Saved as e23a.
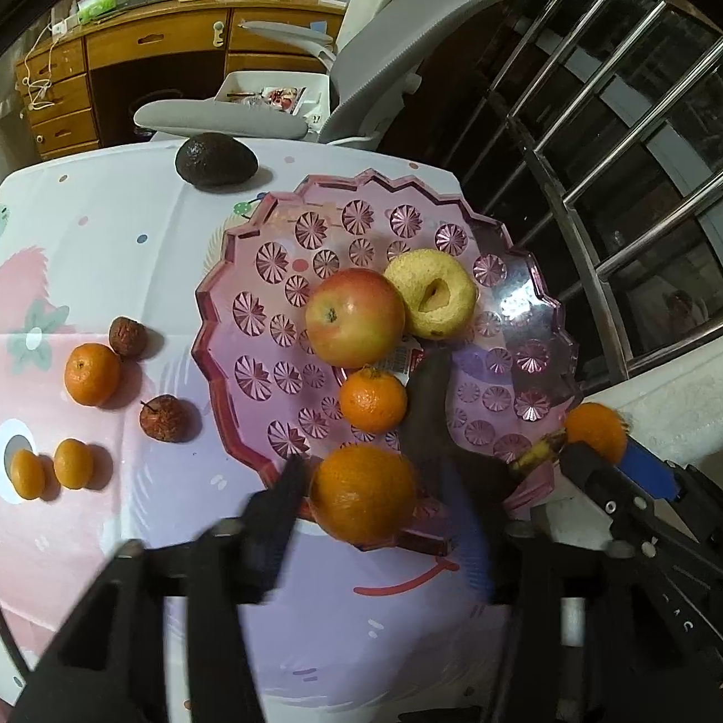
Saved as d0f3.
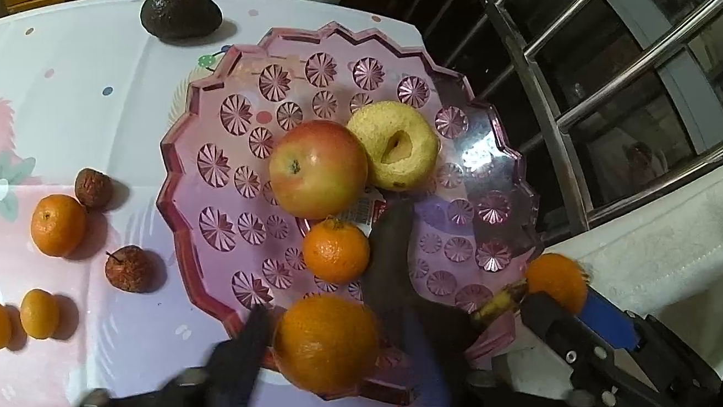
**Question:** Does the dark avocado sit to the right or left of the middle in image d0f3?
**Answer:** left

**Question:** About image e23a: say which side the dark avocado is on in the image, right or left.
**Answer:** left

